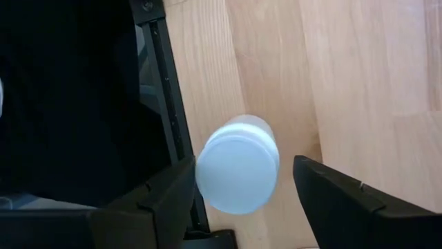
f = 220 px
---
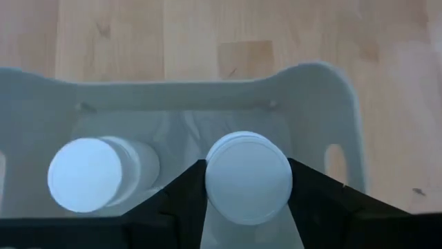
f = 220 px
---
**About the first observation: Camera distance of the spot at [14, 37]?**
The distance from the camera to the spot at [14, 37] is 0.168 m.

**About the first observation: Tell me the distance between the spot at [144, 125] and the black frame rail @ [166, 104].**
Measured in 3D, the distance from the spot at [144, 125] to the black frame rail @ [166, 104] is 0.024 m.

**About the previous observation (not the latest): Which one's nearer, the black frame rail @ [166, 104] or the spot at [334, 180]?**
Comparing how far the black frame rail @ [166, 104] and the spot at [334, 180] are from the camera, the nearer is the spot at [334, 180].

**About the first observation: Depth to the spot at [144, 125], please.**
The camera is separated from the spot at [144, 125] by 0.163 m.

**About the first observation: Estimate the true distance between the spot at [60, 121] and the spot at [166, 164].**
Between the spot at [60, 121] and the spot at [166, 164], the distance is 0.097 m.

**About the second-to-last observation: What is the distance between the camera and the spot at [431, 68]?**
From where the picture was taken, the spot at [431, 68] is about 0.132 m away.

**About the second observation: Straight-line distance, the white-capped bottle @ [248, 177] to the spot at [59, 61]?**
From the white-capped bottle @ [248, 177] to the spot at [59, 61] it is 0.211 m.

